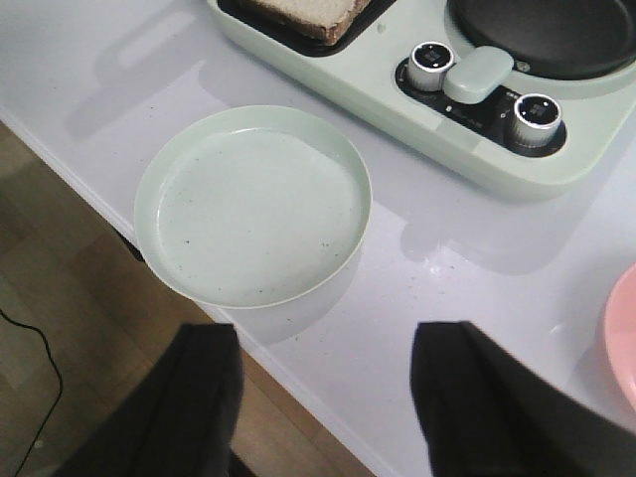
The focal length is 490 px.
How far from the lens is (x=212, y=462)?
82 millimetres

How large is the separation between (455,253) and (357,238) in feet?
0.252

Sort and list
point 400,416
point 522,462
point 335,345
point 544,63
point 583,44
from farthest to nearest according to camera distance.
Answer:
1. point 583,44
2. point 544,63
3. point 335,345
4. point 400,416
5. point 522,462

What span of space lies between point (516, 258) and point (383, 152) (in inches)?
5.43

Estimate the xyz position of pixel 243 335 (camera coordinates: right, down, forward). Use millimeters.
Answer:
(-50, 77, 347)

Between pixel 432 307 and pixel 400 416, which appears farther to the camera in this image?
pixel 432 307

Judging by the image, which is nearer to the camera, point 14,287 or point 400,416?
point 400,416

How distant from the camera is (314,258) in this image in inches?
14.50

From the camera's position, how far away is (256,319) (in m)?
0.353

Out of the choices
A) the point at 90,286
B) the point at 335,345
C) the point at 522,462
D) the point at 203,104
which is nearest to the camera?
the point at 522,462

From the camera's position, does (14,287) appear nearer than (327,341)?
No

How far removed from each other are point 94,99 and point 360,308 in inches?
12.73

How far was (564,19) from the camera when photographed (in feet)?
1.345

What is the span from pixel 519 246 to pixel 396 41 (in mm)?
192

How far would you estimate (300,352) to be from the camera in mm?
340

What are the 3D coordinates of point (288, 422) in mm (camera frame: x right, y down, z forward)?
(-57, 420, 1054)

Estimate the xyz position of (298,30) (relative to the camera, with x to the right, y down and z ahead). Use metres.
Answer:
(-0.014, -0.165, 0.412)

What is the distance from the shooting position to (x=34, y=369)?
1.151 metres

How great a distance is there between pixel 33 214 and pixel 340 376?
1.301 meters

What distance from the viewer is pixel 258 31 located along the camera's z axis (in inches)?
16.43

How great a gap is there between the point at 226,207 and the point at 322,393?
0.164m

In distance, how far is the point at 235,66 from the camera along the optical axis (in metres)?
0.483

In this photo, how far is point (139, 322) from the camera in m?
1.197
